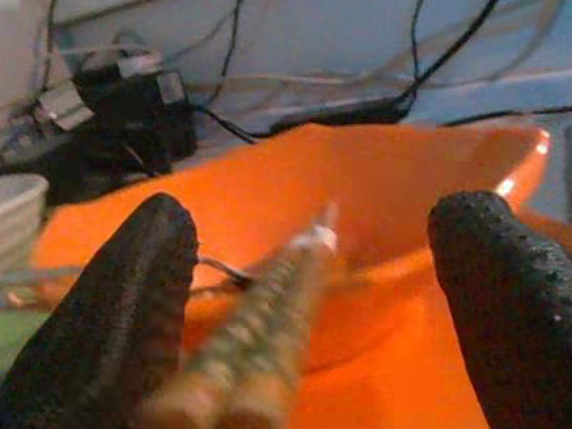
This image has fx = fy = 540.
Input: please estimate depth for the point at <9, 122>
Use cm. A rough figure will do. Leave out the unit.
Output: 65
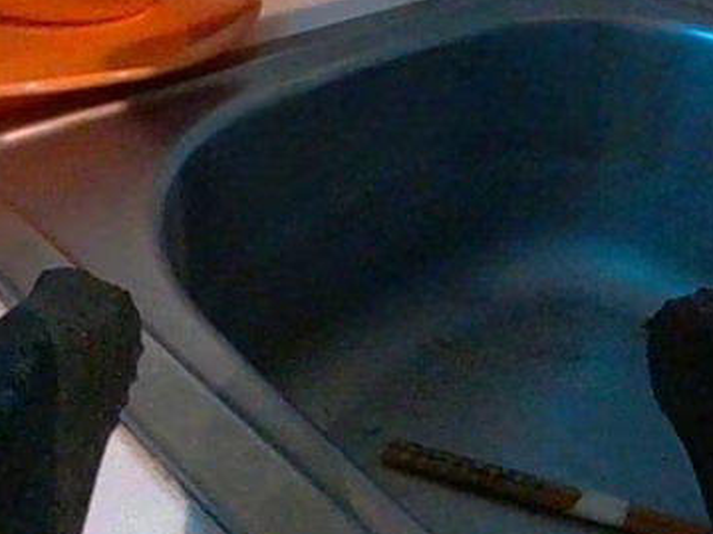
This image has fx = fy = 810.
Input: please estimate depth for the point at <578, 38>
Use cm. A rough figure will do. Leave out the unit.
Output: 41
